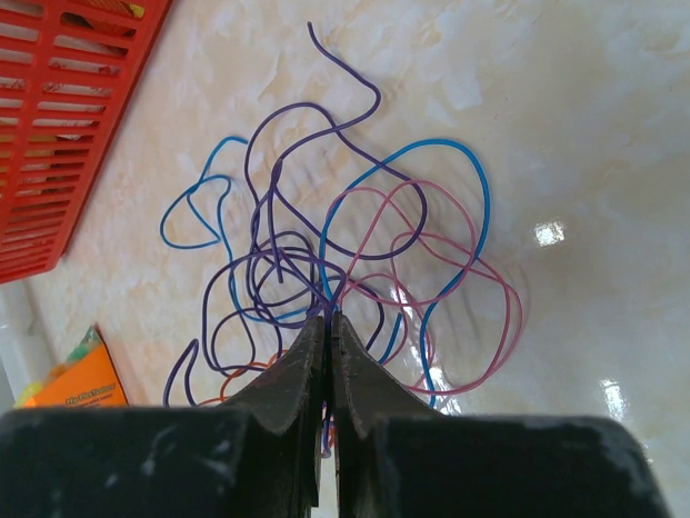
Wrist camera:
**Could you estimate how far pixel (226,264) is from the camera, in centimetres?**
26.7 centimetres.

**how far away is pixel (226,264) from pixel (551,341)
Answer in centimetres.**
18.7 centimetres.

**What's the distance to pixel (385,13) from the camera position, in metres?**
0.177 metres.

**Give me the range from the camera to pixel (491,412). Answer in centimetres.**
17.4 centimetres.

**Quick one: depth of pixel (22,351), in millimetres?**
477 millimetres.

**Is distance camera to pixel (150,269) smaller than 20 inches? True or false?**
True.

